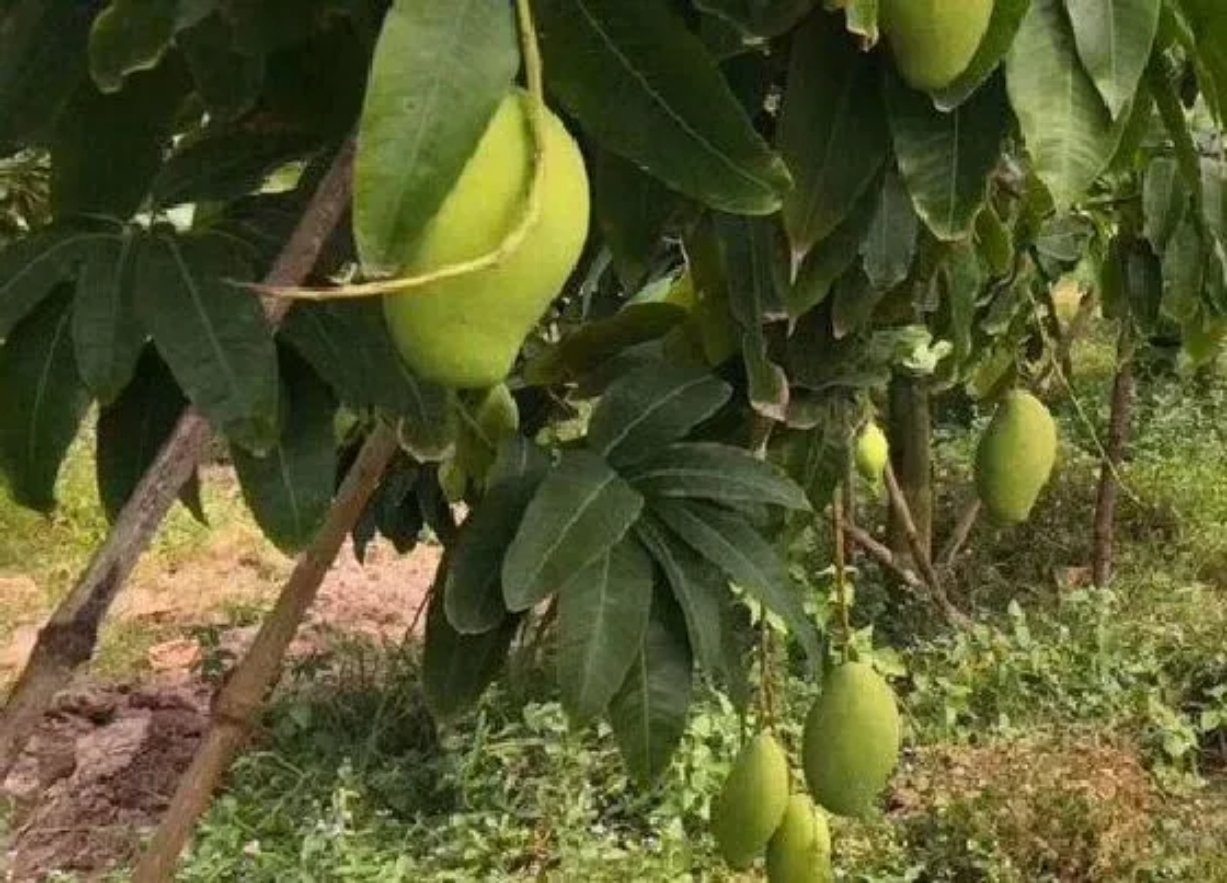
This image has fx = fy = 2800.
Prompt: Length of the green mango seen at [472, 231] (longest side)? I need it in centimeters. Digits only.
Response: 15.7

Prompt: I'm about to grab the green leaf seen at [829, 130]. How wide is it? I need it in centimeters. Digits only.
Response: 7.1

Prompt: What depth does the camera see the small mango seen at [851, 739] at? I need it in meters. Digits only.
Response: 2.358

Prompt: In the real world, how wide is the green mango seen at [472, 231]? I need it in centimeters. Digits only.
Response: 8.0

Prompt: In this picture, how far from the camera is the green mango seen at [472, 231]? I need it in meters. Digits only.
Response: 1.508

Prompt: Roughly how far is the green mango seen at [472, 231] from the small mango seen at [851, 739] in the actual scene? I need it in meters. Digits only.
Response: 0.965

